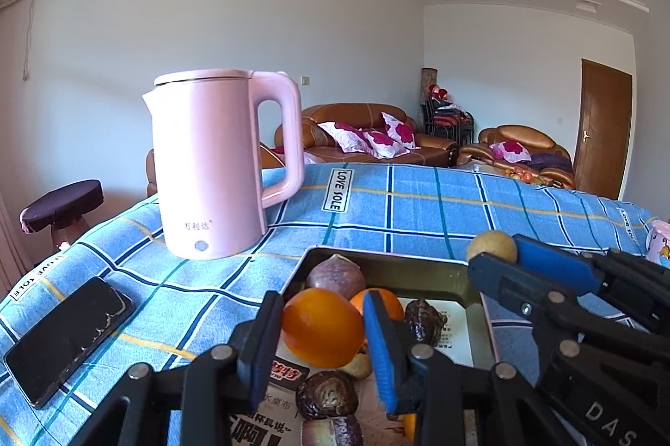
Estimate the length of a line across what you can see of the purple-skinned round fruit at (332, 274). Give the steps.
True span ≈ 4.3 cm
Opposite edges: (312, 268), (366, 284)
Span in the image = √((366 - 312)² + (284 - 268)²) = 56 px
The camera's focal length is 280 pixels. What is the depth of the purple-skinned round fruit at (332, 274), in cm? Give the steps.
Depth = focal length × true span / span in the image = 280 × 4.3 / 56 = 21.5 cm
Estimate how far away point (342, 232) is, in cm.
36.0
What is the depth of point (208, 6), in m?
1.623
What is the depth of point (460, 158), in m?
3.006
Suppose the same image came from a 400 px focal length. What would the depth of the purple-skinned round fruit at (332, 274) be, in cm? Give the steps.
Depth = focal length × true span / span in the image = 400 × 4.3 / 56 = 30.7 cm
